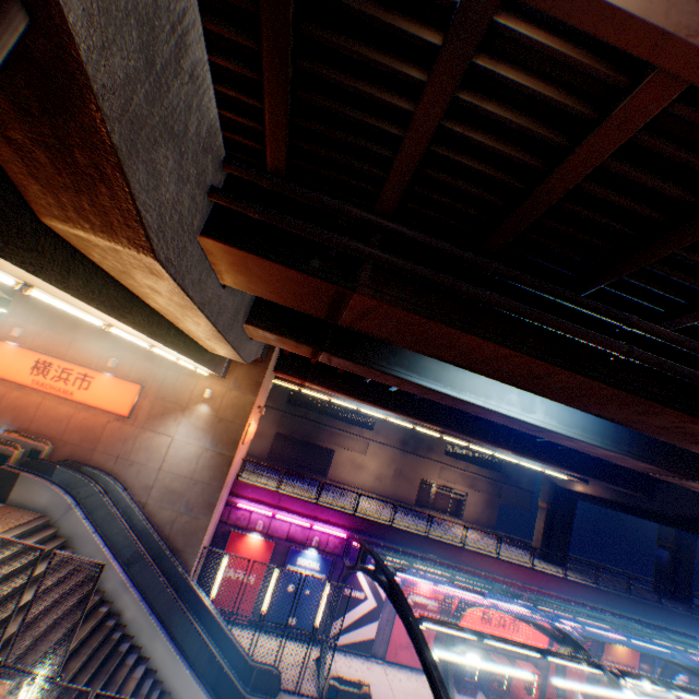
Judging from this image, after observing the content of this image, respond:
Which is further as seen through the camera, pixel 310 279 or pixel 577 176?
pixel 310 279

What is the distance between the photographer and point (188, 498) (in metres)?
16.3

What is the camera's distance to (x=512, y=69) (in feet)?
11.6

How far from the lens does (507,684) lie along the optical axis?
20188mm

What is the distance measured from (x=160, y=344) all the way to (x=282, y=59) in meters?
7.39

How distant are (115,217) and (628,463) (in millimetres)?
17230

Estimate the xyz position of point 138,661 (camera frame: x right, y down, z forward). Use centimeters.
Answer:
(-669, 987, 1106)

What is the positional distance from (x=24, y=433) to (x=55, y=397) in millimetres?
1806

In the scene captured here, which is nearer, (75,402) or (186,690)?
(186,690)

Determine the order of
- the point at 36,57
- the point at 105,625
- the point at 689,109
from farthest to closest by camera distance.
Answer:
the point at 105,625 → the point at 689,109 → the point at 36,57

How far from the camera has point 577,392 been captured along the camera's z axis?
273 inches

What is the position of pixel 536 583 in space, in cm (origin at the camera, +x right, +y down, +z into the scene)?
(1210, 1513, 2258)

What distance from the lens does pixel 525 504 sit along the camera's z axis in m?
44.8

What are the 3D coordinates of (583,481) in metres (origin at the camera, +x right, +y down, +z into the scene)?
(19.73, 11.09, 29.44)

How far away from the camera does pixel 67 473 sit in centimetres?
1358

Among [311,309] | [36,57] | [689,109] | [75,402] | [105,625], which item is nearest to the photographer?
[36,57]

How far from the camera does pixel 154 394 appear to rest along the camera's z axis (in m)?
16.8

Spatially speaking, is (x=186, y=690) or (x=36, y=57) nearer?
(x=36, y=57)

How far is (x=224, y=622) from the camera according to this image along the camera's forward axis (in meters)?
15.5

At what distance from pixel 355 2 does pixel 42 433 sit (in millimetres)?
19997

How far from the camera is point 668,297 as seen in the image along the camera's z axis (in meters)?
5.94

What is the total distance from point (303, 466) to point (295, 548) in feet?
75.1

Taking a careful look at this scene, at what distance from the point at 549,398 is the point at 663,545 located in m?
43.0
